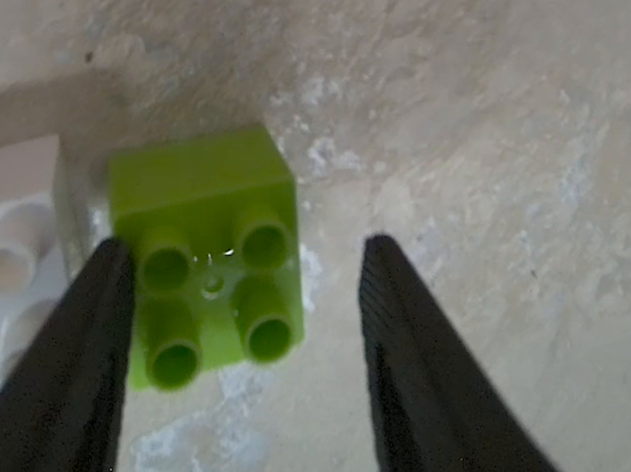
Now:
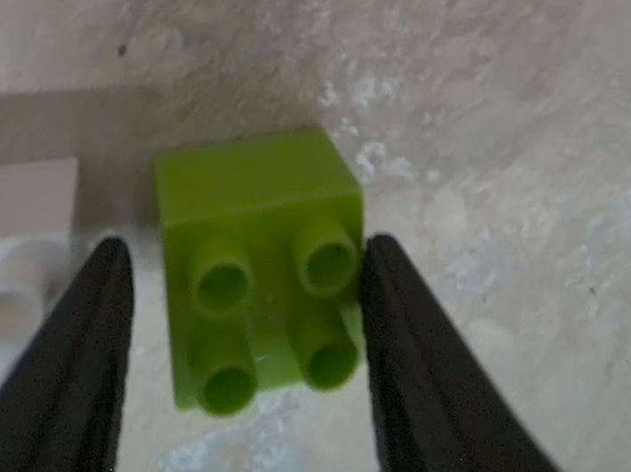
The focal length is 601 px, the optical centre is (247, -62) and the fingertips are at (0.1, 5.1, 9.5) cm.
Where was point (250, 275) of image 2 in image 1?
[191, 257]
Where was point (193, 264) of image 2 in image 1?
[140, 248]
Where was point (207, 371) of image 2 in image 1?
[156, 348]
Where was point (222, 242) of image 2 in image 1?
[166, 228]
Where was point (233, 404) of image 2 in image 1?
[180, 379]
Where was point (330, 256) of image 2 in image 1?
[265, 238]
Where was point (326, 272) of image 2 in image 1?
[261, 253]
